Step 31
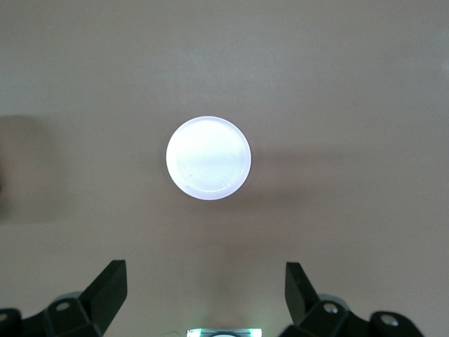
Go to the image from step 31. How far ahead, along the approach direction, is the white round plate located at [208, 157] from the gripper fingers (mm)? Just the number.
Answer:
447
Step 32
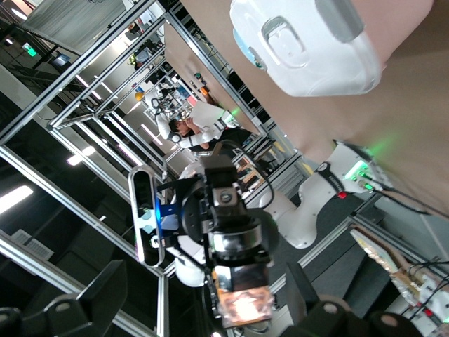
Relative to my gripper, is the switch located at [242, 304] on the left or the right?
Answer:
right
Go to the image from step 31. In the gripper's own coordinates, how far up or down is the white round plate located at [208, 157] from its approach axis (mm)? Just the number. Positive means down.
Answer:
-35
